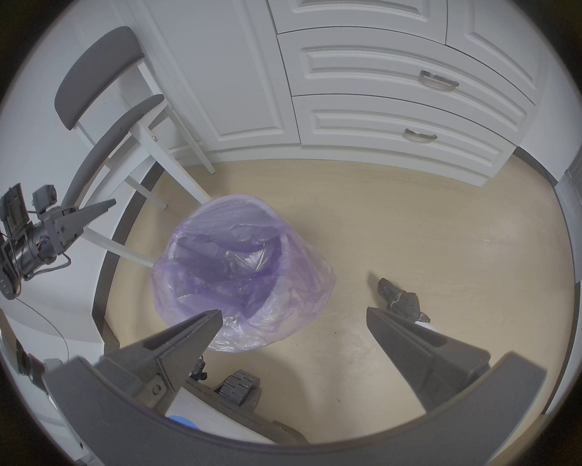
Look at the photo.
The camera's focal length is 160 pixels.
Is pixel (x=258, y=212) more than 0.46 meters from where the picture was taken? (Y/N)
N
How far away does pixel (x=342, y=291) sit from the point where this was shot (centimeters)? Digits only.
39
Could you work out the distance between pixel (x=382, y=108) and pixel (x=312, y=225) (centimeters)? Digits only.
41
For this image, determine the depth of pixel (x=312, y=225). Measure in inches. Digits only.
19
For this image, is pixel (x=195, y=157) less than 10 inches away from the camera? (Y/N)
N
